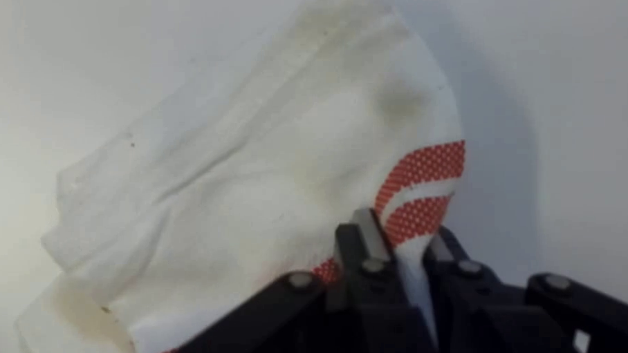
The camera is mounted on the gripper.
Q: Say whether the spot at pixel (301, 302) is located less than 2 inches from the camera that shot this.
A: No.
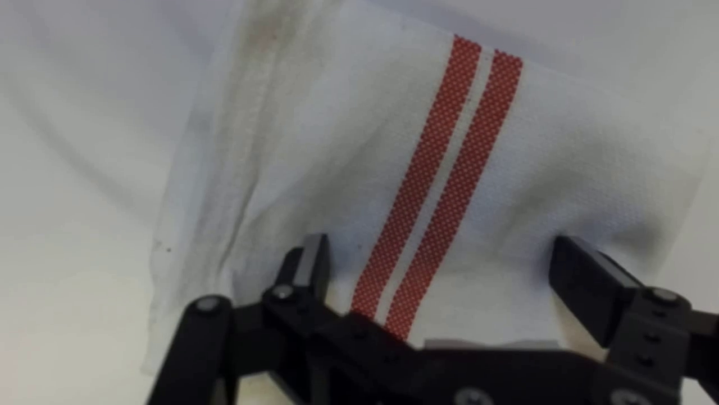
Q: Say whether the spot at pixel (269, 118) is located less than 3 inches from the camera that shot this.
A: No.
